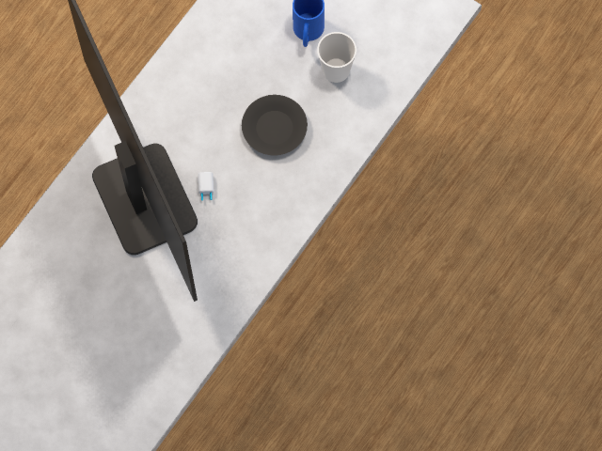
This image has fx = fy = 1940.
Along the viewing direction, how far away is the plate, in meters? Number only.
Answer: 4.21
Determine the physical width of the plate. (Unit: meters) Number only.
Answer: 0.14
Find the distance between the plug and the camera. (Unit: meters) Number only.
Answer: 4.15
